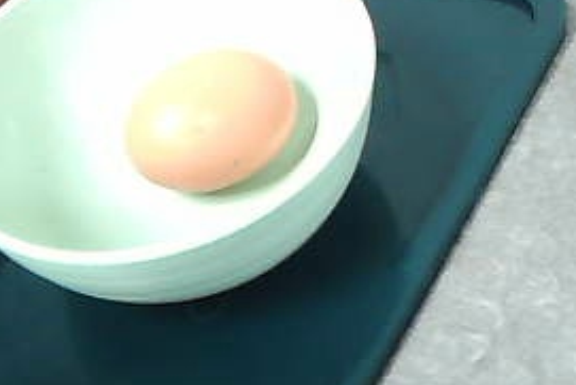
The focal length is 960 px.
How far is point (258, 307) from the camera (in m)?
0.305
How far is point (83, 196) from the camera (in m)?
0.320
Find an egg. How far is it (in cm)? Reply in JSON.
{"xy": [211, 122], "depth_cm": 30.1}
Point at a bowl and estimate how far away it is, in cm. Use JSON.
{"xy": [30, 169], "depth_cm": 31.0}
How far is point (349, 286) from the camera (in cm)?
30.4
